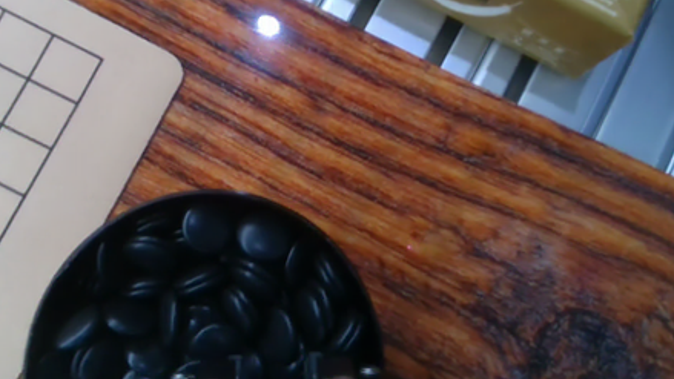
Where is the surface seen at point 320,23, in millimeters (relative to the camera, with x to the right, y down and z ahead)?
(-8, -77, 319)

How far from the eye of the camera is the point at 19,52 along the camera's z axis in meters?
0.296

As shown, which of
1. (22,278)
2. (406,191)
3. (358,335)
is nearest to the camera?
(358,335)

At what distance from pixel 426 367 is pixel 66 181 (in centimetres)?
17.6

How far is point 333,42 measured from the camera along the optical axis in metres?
0.319

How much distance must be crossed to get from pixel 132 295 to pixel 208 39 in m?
0.122

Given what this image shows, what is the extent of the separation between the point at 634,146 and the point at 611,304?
0.075 metres

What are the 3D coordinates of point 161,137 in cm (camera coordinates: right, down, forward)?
(-7.7, -2.3, 30.2)

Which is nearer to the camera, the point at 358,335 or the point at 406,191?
the point at 358,335

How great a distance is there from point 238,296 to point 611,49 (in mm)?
183

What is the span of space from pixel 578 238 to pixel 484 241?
0.143 ft

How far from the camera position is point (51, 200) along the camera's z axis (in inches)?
11.44

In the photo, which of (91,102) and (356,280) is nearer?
(356,280)

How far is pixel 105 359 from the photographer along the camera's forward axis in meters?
0.251

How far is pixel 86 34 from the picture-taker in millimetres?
301

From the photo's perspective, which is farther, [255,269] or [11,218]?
[11,218]

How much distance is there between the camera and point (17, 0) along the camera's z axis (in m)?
0.298

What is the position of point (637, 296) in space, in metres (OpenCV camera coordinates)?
(0.136, 0.048, 0.327)

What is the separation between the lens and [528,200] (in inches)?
12.77

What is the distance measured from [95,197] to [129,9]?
0.086 m

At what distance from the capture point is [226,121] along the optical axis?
0.307 metres

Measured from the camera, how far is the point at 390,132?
0.319 meters

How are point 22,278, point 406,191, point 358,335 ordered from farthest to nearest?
1. point 406,191
2. point 22,278
3. point 358,335
